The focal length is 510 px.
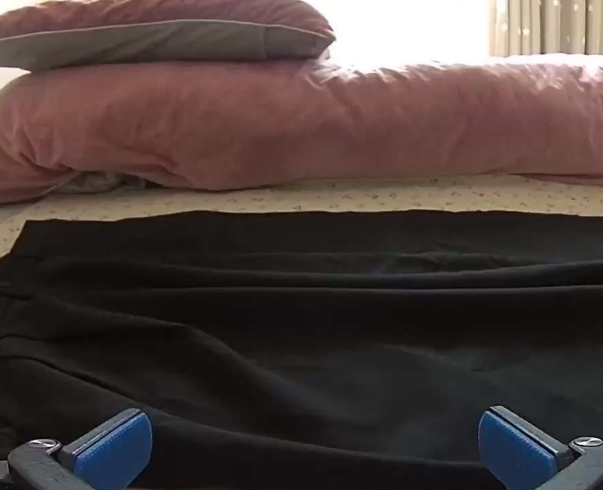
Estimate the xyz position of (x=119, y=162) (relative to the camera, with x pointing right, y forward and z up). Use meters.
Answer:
(-0.266, 0.706, 0.124)

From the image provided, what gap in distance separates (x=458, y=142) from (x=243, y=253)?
1.272 ft

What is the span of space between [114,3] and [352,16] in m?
1.926

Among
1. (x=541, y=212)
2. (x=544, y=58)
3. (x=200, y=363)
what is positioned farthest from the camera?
(x=544, y=58)

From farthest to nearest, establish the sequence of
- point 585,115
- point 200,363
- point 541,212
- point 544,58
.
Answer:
1. point 544,58
2. point 585,115
3. point 541,212
4. point 200,363

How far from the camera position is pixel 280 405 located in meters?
0.305

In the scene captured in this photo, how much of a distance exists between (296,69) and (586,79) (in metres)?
0.492

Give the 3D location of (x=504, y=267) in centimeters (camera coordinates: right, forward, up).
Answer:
(17.6, 41.5, -1.7)

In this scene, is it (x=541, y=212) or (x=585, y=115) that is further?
(x=585, y=115)

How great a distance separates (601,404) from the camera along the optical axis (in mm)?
285

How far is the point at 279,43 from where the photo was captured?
0.736 meters

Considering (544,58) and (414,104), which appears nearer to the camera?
(414,104)

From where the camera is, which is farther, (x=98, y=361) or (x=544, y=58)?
(x=544, y=58)

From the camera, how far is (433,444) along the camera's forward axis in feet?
0.885

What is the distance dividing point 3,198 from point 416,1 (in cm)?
226.5

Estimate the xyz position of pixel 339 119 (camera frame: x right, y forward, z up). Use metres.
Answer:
(0.050, 0.674, 0.171)

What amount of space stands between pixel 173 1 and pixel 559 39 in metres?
2.225

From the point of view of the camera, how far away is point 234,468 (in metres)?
0.250

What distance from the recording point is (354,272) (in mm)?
446

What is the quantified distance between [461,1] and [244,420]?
8.502ft

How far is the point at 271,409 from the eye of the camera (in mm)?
305

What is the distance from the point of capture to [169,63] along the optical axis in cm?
75.2

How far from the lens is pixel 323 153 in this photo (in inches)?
27.01
